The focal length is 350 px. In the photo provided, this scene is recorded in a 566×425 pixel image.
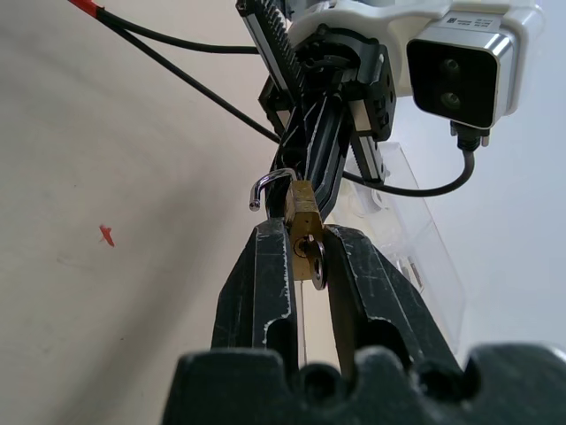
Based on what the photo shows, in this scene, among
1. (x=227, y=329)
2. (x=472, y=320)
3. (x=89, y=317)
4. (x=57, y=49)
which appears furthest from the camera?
(x=472, y=320)

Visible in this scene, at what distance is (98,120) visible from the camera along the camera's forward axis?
245mm

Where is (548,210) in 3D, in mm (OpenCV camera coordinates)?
(456, -3, 585)

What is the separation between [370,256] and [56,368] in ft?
0.581

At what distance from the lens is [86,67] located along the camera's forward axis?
253 mm

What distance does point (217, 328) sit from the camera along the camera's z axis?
0.064 m

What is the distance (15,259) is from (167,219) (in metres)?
0.103

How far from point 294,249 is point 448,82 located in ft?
0.337

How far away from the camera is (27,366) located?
164mm

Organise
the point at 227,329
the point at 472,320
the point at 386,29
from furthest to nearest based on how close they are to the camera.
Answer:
the point at 472,320 > the point at 386,29 > the point at 227,329

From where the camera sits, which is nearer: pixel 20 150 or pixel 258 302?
pixel 258 302

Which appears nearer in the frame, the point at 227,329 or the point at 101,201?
the point at 227,329

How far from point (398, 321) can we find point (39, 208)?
0.670ft

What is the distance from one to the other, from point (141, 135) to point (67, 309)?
0.141 meters

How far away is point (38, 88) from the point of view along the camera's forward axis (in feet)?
0.717

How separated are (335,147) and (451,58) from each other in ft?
0.186

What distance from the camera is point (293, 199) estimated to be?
104 millimetres

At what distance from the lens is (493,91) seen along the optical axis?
135 millimetres

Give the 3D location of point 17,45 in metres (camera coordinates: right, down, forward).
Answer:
(-0.165, -0.105, 0.218)

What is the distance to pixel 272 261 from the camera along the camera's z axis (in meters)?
0.074

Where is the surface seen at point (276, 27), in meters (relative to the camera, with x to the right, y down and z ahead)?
(-0.001, -0.072, 0.136)

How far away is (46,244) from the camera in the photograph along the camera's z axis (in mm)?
189

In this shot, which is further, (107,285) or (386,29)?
(107,285)
